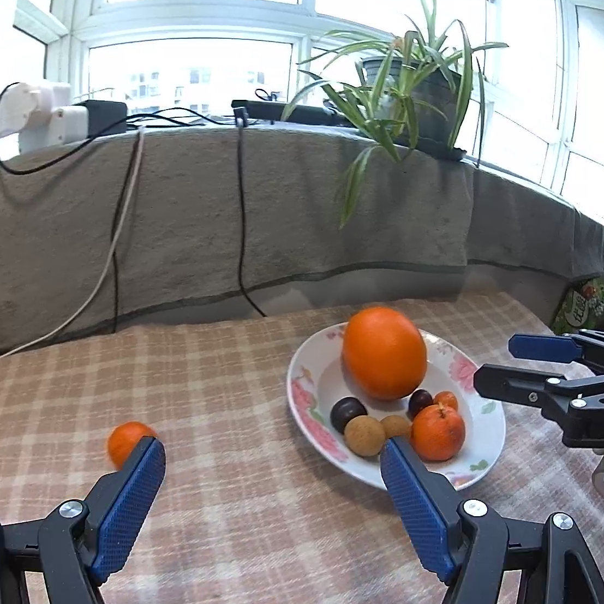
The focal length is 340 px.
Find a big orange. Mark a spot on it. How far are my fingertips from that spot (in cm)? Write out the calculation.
Where the fingertips would meet: at (273, 438), depth: about 13.1 cm
Big orange: at (383, 346), depth: about 23.6 cm
Ahead = object depth - fingertip depth = 23.6 - 13.1 = 10.5 cm
Right of the fingertips: about 8.1 cm
Down from the fingertips: about -3.8 cm
Distance = sqrt(ahead^2 + right^2 + down^2) = sqrt(10.5^2 + 8.1^2 + (-3.8)^2) = 13.8 cm
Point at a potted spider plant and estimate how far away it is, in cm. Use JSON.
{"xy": [411, 100], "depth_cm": 18.9}
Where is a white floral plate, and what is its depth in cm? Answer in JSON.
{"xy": [317, 380], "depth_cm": 26.0}
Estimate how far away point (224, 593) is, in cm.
14.8
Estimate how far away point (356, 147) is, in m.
0.293
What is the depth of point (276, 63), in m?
0.786
